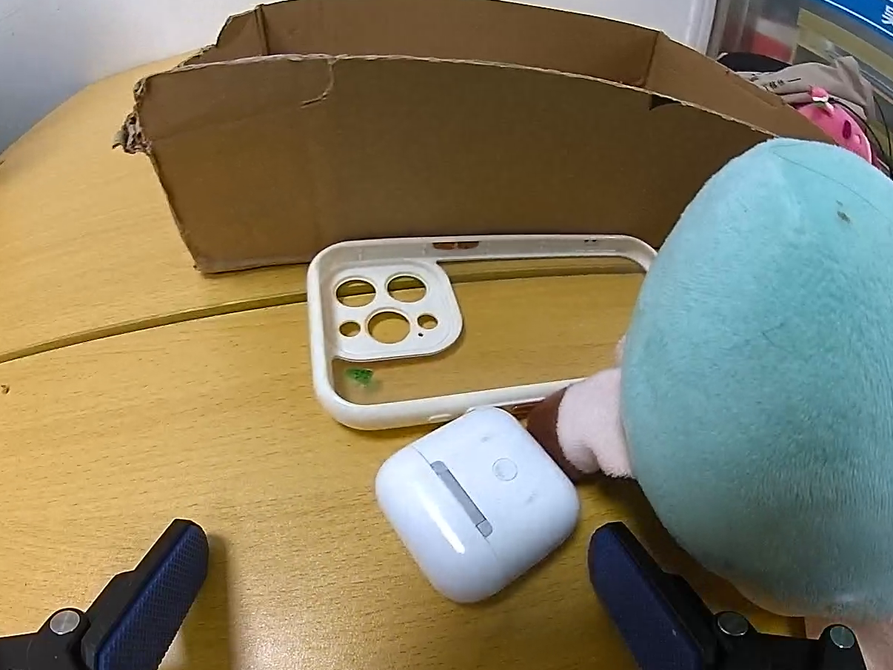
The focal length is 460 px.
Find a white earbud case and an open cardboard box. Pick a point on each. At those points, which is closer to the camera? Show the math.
White earbud case: pixel (476, 504), depth ≈ 10.5 cm
Open cardboard box: pixel (420, 155), depth ≈ 13.3 cm
Compare the depths: 10.5 < 13.3
Closer to the camera: white earbud case
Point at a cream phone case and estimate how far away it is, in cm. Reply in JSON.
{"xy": [406, 334], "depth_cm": 15.7}
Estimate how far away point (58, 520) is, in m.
0.115
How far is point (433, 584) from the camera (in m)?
0.104
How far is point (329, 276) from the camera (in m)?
0.164
